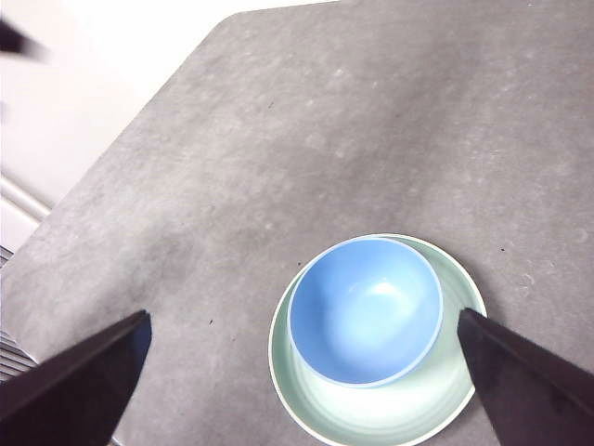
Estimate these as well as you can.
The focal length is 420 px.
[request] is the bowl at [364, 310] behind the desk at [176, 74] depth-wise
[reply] Nope.
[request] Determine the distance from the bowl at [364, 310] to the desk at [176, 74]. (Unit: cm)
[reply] Roughly 70.6 centimeters.
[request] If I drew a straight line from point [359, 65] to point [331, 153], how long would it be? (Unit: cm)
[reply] I'd say 17.9 centimeters.
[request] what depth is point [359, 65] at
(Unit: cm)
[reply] It's roughly 64.3 centimeters from the lens.
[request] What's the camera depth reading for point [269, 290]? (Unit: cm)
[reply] Around 47.0 centimeters.
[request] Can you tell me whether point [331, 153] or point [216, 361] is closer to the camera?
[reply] Point [216, 361] is the nearer one.
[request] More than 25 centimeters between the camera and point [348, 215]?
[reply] Yep.
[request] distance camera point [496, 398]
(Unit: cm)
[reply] Estimated at 10.3 centimeters.
